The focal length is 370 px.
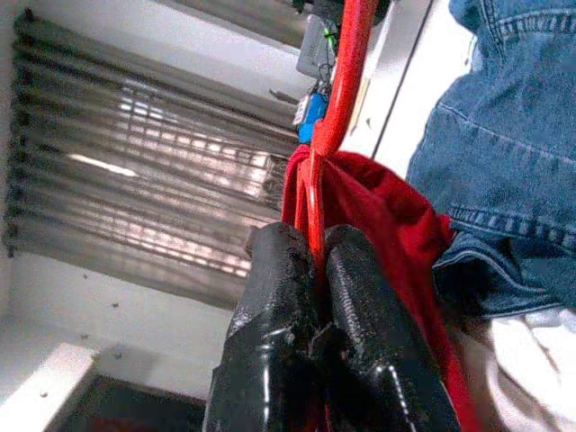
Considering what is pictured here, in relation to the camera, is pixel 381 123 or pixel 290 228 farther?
pixel 381 123

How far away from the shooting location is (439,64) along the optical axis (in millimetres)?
463

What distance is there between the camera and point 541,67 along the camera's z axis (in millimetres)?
199

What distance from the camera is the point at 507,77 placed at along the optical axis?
0.234 m

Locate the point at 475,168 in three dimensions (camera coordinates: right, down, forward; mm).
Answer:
(122, -29, 235)

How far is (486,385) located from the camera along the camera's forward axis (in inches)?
7.33

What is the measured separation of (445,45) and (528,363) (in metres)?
0.419

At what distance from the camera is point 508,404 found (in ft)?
0.570

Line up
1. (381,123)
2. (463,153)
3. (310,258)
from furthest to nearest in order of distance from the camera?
(381,123)
(463,153)
(310,258)

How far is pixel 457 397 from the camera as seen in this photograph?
177mm

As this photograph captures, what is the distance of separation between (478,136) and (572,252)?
0.357ft

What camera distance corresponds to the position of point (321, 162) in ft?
0.293

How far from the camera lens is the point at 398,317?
0.205ft

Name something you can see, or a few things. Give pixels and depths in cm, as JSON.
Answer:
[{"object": "red rod", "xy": [346, 81], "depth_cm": 7.2}]

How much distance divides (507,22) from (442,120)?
0.126 m

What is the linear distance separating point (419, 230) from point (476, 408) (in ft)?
0.318

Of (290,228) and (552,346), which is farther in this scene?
(552,346)

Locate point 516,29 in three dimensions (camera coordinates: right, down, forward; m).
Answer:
(0.142, -0.115, 0.226)
